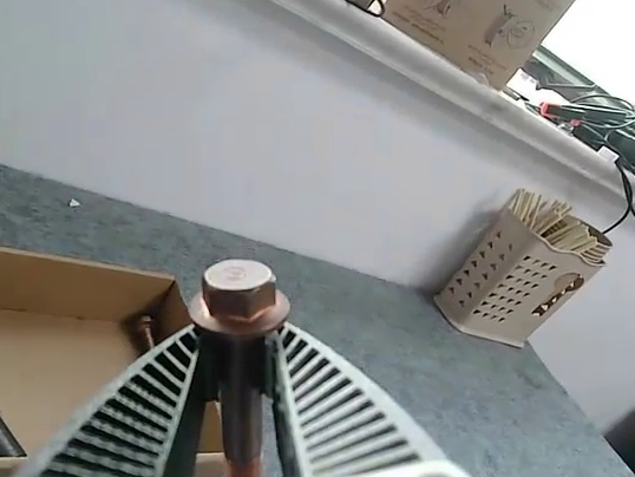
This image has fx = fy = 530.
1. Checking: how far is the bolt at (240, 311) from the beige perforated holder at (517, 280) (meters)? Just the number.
0.641
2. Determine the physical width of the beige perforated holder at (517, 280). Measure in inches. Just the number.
5.4
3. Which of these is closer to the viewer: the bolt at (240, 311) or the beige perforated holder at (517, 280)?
bolt
